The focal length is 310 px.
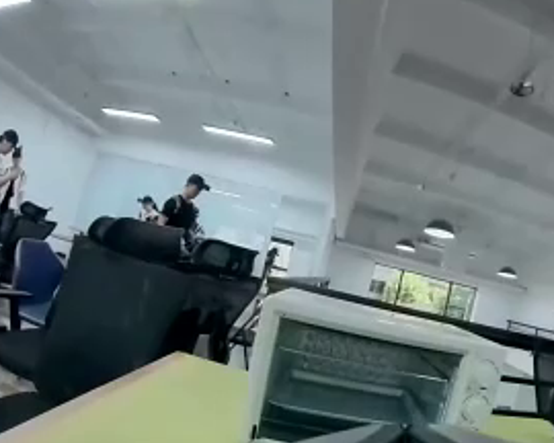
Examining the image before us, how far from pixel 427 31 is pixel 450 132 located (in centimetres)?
166.4

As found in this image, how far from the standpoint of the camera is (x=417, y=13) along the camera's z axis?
250.6 centimetres

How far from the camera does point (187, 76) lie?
5.03m

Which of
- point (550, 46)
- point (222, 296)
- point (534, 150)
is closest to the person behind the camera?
point (222, 296)

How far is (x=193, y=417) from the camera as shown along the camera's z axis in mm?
554

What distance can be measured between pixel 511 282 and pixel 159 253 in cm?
563.1

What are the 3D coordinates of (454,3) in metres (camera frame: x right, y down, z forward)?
(1.346, -2.004, 2.194)

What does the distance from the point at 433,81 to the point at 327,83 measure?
57.93 inches

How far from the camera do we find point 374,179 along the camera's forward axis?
213.29 inches

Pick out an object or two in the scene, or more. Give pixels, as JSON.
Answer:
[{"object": "wire rack", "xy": [351, 359]}]

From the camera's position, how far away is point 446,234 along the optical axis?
13.596 ft

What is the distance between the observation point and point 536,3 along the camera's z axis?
5.727 feet

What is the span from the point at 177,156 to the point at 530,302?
7090 millimetres

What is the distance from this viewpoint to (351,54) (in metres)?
1.51

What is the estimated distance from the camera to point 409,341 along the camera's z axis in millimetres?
435

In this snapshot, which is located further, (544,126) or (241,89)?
(241,89)

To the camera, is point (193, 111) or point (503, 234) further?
point (193, 111)

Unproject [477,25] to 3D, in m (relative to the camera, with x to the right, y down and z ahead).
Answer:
(1.642, -1.916, 2.279)
